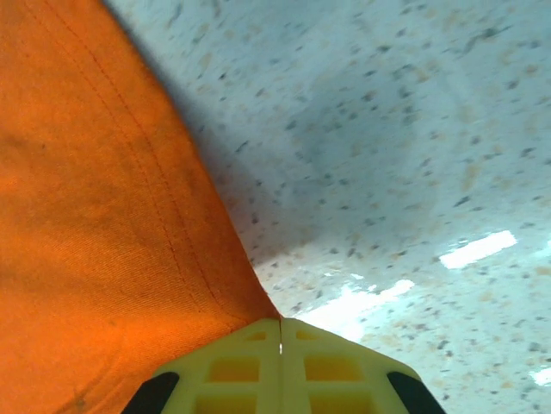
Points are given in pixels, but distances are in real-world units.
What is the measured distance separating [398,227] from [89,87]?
0.114 m

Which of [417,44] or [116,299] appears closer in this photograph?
[417,44]

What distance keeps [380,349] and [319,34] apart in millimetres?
107

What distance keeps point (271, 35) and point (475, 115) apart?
0.063 meters

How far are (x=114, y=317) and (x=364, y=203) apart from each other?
0.102 metres

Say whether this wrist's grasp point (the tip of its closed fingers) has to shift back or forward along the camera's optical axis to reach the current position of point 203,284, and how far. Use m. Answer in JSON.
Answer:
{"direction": "forward", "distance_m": 0.020}

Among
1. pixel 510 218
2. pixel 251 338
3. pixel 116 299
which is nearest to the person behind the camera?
pixel 251 338

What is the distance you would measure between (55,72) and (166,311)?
9.2cm

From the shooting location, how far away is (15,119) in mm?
123

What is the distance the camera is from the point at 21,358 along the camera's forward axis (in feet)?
0.477

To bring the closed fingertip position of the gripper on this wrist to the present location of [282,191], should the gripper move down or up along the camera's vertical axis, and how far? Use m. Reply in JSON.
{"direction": "up", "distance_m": 0.041}

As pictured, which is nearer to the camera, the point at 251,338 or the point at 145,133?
the point at 251,338

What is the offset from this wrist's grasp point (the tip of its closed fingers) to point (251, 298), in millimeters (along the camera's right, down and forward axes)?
(-9, -6, 16)

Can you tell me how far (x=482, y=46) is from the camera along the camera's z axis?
8.9cm

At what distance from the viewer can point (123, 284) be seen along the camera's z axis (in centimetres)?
12.2

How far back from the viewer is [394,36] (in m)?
0.093

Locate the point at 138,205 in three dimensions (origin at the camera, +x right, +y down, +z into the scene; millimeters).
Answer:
(-48, -2, 116)

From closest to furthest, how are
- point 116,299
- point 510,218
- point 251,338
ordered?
point 251,338 → point 510,218 → point 116,299

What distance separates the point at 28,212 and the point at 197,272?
0.074 meters

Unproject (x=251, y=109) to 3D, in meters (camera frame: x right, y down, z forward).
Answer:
(-0.008, -0.032, 0.108)

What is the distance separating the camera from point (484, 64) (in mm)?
91

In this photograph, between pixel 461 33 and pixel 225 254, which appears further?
pixel 225 254

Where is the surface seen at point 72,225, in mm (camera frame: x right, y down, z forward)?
(-76, 6, 125)

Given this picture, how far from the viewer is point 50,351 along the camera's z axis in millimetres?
141

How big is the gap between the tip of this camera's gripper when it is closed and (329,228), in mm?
38

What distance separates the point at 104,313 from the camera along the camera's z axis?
0.419 feet

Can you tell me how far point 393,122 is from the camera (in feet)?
0.327
